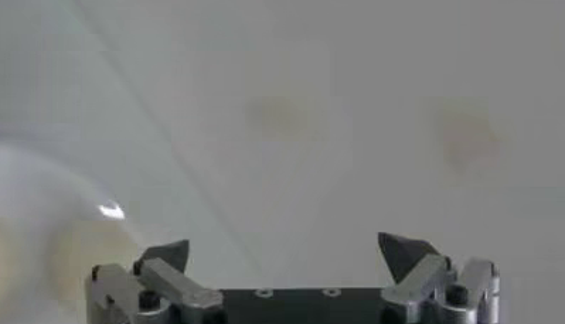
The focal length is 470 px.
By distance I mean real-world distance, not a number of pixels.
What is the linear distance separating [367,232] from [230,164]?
0.645 ft

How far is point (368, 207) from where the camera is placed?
59.2 centimetres

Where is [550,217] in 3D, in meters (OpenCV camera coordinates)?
(0.308, 0.063, 0.550)

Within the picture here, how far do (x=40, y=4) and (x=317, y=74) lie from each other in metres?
0.342

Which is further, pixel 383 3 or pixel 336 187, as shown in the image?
pixel 336 187

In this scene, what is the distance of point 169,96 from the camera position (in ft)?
2.004

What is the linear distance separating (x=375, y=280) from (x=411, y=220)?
3.71 inches

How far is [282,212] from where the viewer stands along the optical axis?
2.023ft

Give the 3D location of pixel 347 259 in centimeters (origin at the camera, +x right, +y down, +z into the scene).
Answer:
(8.3, 12.6, 61.4)

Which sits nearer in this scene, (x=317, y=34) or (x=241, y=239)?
(x=317, y=34)

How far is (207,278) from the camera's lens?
546 millimetres

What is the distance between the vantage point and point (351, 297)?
17.0 cm

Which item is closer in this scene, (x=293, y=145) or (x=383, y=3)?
(x=383, y=3)

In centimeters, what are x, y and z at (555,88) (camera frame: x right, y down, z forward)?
(30.0, -8.1, 51.7)

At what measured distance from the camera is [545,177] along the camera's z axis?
541 mm

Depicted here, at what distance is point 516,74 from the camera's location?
1.709ft

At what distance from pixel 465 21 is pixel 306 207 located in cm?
29.0

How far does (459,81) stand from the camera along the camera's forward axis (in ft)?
1.754

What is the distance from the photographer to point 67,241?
39.6 centimetres

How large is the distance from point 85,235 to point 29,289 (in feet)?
0.230

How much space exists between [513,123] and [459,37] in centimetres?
11.5
